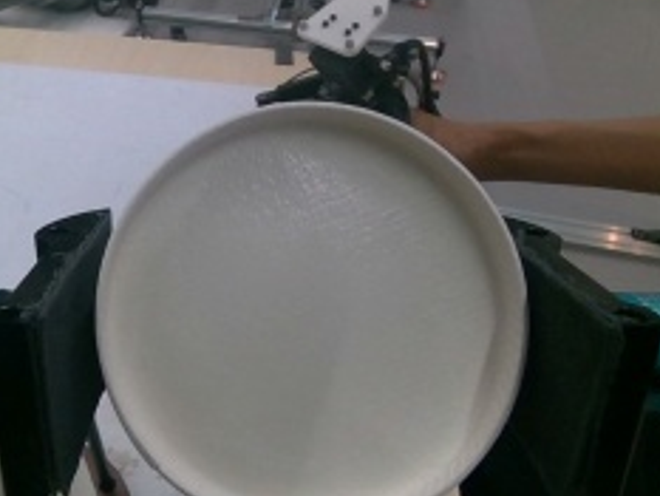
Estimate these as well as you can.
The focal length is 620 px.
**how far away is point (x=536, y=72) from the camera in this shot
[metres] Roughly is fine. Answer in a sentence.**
From the lens, point (x=536, y=72) is about 1.98 metres away.

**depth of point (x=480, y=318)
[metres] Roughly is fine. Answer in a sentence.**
Seen from the camera, point (x=480, y=318) lies at a depth of 0.09 metres.

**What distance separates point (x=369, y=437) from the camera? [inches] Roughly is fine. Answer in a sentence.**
The estimated depth of point (x=369, y=437) from the camera is 3 inches.

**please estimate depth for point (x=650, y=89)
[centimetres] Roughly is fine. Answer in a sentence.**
The depth of point (x=650, y=89) is 199 centimetres.

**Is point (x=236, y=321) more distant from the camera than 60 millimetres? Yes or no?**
yes

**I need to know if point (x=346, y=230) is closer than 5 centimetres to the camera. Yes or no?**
no

